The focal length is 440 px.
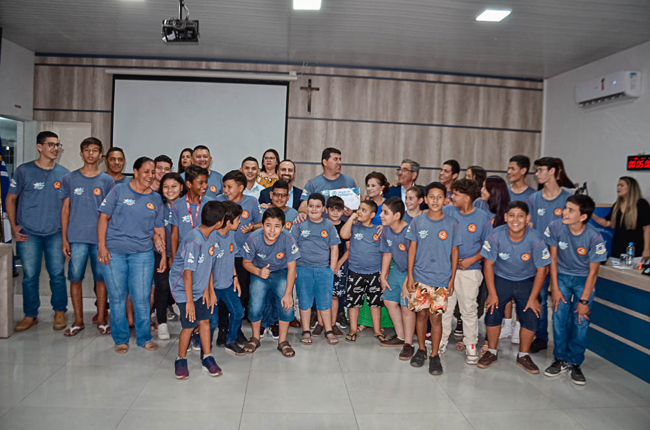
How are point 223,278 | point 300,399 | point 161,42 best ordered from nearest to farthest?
point 300,399 < point 223,278 < point 161,42

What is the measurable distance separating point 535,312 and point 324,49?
4751mm

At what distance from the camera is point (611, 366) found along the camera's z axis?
133 inches

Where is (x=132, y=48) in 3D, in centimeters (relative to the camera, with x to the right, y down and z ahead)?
(-292, -253, 663)

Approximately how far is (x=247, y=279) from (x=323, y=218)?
2.70ft

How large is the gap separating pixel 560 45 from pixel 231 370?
584 centimetres

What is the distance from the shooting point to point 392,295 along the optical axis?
3.56 m

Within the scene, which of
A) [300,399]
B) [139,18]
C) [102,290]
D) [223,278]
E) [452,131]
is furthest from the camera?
[452,131]

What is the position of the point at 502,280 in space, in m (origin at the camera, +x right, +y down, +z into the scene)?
(1.32, 0.49, 3.26)

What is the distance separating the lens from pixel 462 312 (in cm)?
342

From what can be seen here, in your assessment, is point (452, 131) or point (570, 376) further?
point (452, 131)

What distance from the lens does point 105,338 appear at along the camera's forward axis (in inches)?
139

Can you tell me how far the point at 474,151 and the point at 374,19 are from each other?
11.0 ft

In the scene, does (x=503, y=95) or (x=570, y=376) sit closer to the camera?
(x=570, y=376)

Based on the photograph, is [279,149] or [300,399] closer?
[300,399]

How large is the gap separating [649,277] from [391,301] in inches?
72.7

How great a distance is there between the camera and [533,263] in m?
3.19

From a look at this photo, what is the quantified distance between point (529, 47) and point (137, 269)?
5.72m

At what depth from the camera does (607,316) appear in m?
3.49

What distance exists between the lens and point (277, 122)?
23.9 ft

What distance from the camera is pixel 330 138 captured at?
7.33 m

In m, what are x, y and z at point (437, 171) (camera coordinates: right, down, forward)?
(1.94, -0.76, 7.53)

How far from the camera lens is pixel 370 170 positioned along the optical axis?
7.44 meters
